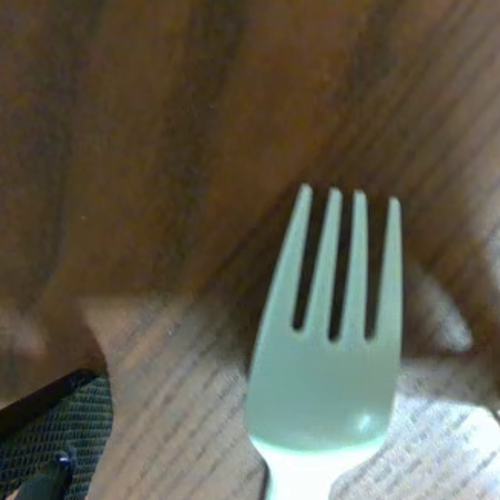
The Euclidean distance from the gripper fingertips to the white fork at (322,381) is 1.4 centimeters.
